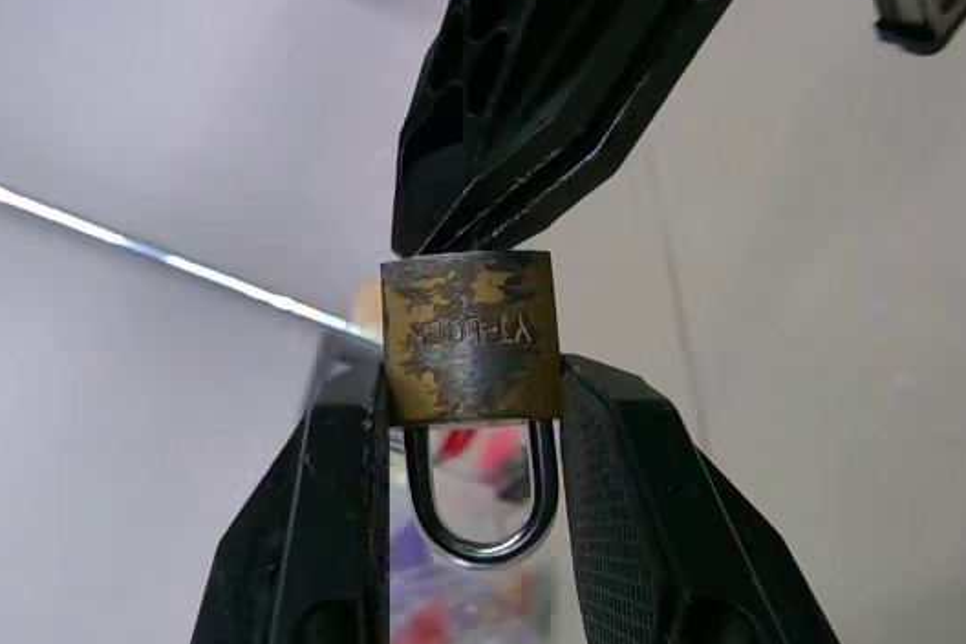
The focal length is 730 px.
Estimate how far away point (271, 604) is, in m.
0.060
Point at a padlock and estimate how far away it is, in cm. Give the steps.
Pixel: (471, 326)
Opposite edges: (468, 253), (480, 564)
Size in pixels = sqrt((480 - 468)^2 + (564 - 253)^2) = 311 px
True size ≈ 4.7 cm
Distance from the camera = focal length * true size / size in pixels = 730 * 4.7 / 311 = 11.0 cm
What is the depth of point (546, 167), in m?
0.104
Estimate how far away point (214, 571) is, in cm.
6.4
